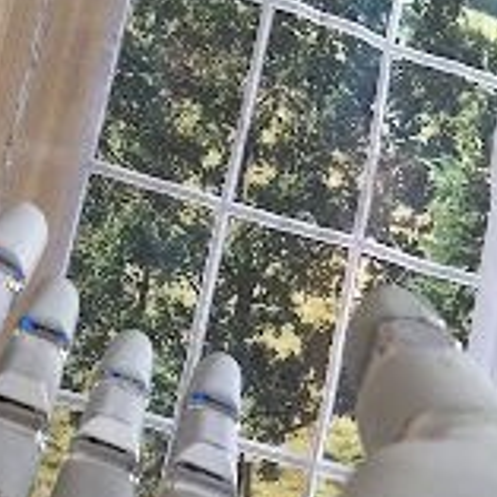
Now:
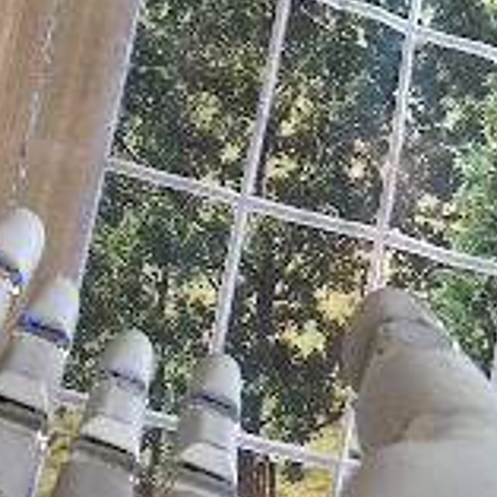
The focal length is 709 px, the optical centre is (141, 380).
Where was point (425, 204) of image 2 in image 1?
[400, 214]
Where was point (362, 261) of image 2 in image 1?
[338, 267]
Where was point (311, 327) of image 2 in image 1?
[288, 330]
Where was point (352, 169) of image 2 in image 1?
[330, 178]
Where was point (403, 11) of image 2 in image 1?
[381, 28]
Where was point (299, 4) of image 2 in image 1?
[281, 18]
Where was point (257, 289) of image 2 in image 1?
[237, 292]
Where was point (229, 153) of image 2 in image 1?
[211, 159]
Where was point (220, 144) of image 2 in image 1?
[202, 150]
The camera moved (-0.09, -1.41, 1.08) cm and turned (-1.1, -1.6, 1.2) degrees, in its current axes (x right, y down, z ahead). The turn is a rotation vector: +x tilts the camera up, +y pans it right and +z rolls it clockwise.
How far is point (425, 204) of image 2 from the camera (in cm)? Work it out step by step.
In image 1: (400, 214)
Lens distortion: small, but non-square pixels can throw off triangulation
Estimated depth ≈ 66.4 cm
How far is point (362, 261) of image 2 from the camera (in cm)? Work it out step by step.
In image 1: (338, 267)
Lens distortion: small, but non-square pixels can throw off triangulation
Estimated depth ≈ 65.3 cm
